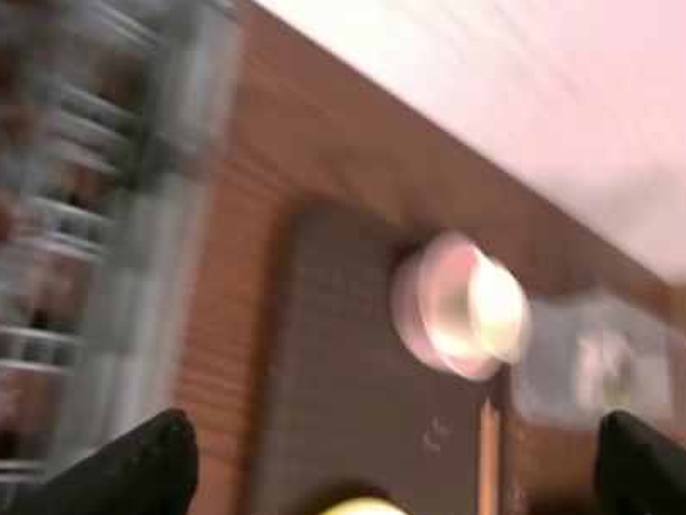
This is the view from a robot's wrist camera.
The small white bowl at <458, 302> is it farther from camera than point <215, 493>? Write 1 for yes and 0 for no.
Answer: 1
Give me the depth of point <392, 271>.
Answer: 0.494 m
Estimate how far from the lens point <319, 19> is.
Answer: 0.451 m
